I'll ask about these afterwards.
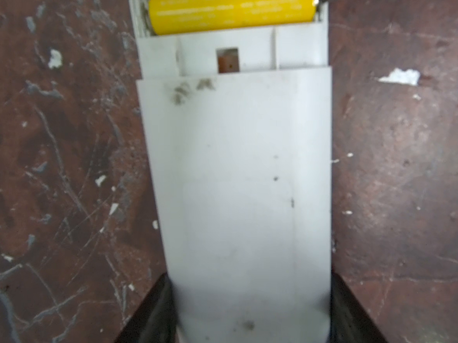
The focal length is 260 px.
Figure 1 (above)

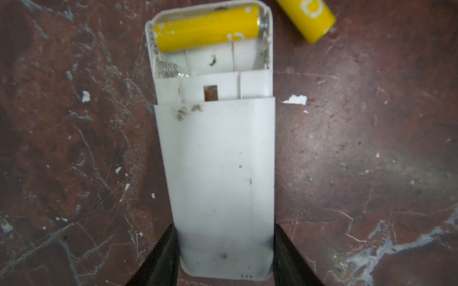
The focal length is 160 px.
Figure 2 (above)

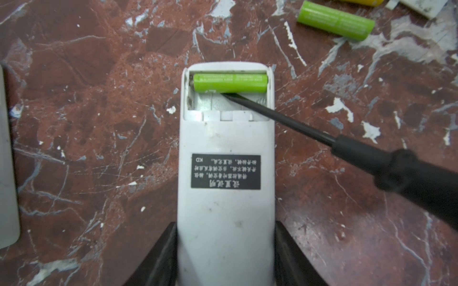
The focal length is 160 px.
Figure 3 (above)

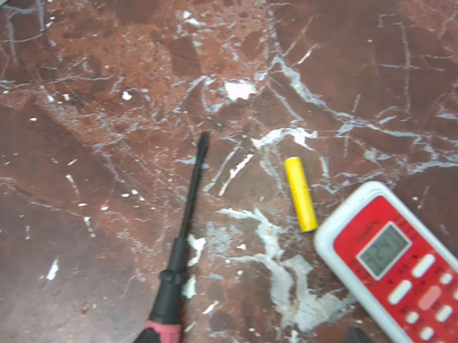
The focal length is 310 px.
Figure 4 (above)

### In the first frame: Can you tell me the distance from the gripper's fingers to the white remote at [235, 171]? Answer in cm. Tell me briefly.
My estimate: 4.9 cm.

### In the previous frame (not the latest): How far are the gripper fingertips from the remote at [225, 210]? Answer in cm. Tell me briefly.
roughly 2.1 cm

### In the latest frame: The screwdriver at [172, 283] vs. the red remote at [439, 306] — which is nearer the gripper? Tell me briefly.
The screwdriver.

